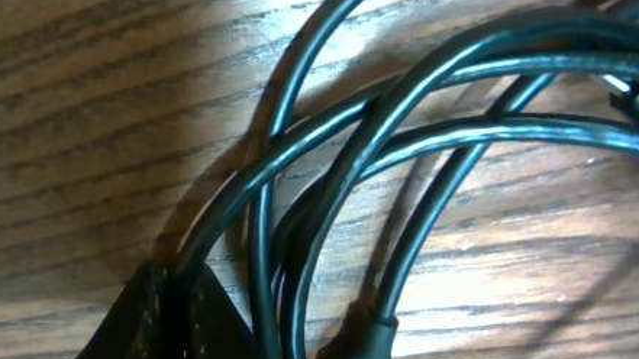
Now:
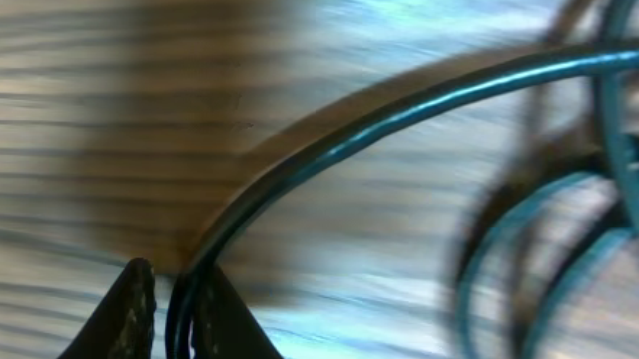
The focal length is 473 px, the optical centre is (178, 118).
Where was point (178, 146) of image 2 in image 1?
out of view
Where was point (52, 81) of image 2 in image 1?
out of view
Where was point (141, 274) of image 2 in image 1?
on the gripper
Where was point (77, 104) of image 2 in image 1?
out of view
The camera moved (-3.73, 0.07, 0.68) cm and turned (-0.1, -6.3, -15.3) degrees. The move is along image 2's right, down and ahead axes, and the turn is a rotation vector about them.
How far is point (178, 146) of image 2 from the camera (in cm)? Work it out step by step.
In image 1: out of view, so can't triangulate
Depth by eye ≈ 9.0 cm
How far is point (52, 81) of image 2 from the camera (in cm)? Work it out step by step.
In image 1: out of view, so can't triangulate
Depth by eye ≈ 9.0 cm
